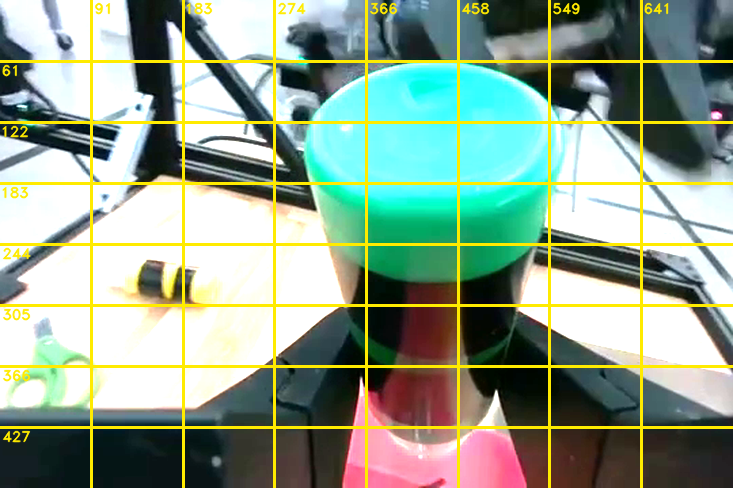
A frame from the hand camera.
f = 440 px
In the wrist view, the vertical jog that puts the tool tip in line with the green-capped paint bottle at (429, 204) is 4.2 centimeters up.
